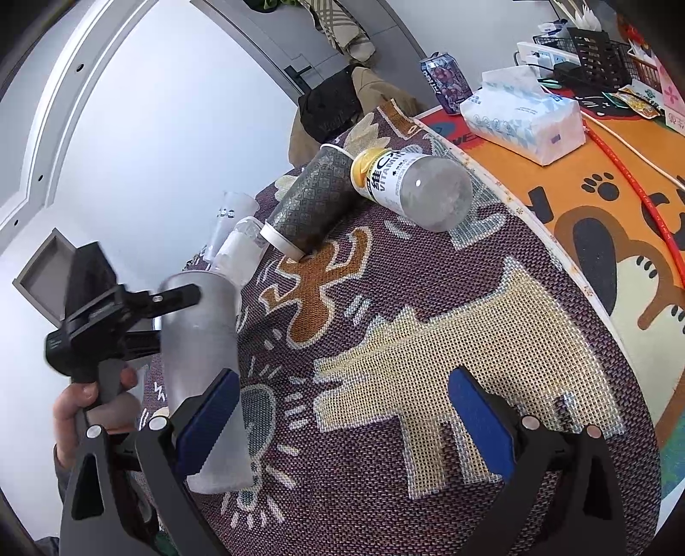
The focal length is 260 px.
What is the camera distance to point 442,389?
5.49 inches

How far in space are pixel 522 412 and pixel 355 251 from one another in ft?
0.705

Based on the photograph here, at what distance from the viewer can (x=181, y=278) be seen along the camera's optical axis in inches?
7.96

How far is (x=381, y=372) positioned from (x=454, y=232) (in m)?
0.131

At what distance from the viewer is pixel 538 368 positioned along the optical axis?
0.107m

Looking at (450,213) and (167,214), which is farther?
(167,214)

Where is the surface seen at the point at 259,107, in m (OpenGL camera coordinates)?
(-0.535, 1.205, -1.329)

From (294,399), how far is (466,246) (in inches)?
7.33

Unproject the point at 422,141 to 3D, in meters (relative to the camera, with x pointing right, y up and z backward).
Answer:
(0.120, 0.226, -0.332)

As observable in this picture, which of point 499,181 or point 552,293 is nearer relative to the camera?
point 552,293

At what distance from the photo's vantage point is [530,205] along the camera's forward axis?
0.175 m

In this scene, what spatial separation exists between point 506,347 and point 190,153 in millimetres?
2076

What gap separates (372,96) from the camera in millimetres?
651

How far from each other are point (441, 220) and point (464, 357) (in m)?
0.112

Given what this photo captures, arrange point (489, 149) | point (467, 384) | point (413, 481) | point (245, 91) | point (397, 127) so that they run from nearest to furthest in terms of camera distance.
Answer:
point (467, 384) → point (413, 481) → point (489, 149) → point (397, 127) → point (245, 91)

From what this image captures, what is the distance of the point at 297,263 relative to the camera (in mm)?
330

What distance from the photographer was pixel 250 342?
0.292 m

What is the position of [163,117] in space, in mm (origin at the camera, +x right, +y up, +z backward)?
(-1264, 1245, -1218)

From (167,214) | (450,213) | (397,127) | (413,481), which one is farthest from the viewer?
(167,214)

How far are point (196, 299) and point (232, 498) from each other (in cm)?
18.7

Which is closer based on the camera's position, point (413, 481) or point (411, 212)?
point (413, 481)

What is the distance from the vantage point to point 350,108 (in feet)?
2.507

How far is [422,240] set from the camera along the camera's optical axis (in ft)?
0.726
